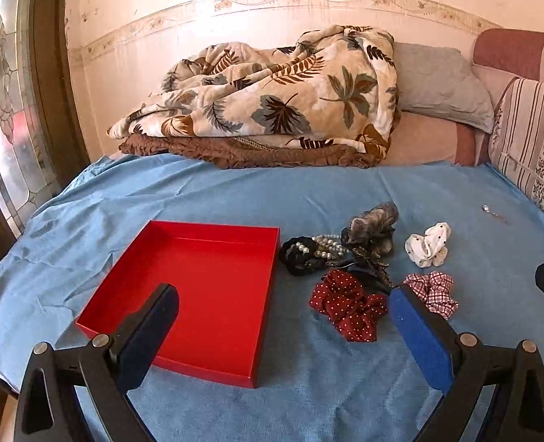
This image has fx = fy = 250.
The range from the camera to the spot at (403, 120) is 60 cm.
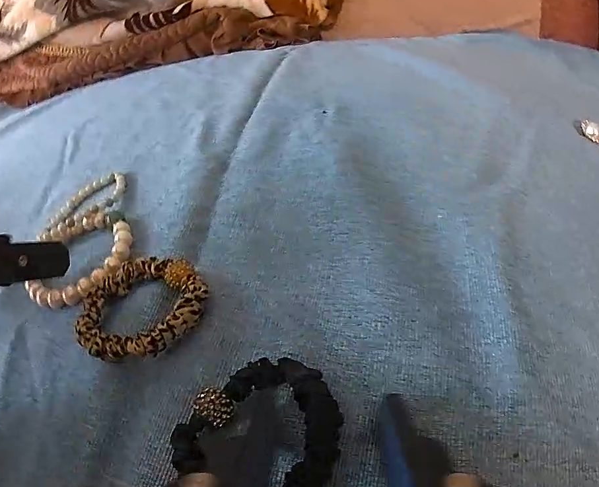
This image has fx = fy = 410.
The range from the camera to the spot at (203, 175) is 23 cm.
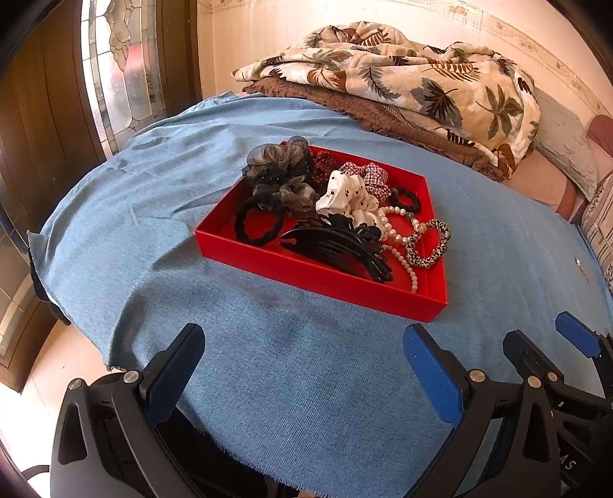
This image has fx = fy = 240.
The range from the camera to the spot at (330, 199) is 22 cm.
